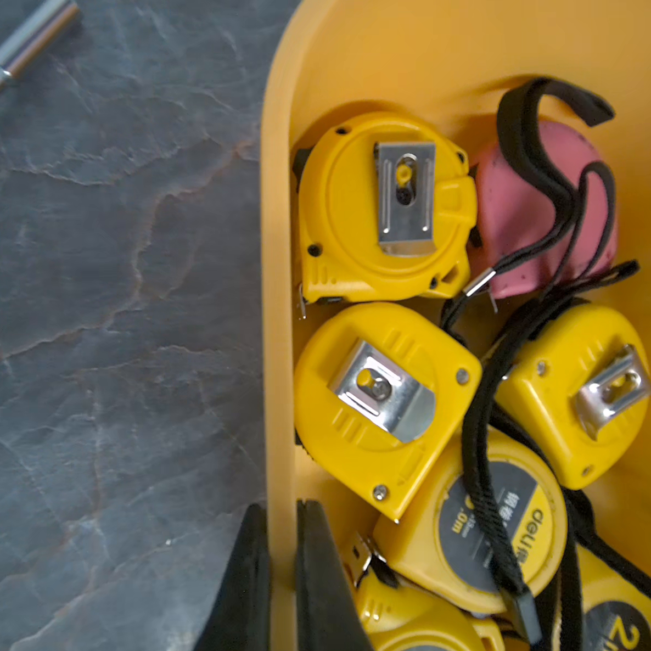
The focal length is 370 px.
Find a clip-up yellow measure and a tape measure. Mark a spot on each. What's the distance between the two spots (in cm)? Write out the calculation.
Clip-up yellow measure: pixel (386, 380), depth ~ 11.9 cm
Tape measure: pixel (577, 387), depth ~ 12.8 cm
Offset across the image ~ 6.9 cm
Depth offset = 12.8 - 11.9 = 0.9 cm
Distance = sqrt(offset across the image**2 + depth offset**2) = sqrt(6.9**2 + 0.9**2) = 7.0 cm
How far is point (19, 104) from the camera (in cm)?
12.9
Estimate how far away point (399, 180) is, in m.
0.116
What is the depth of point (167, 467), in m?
0.135
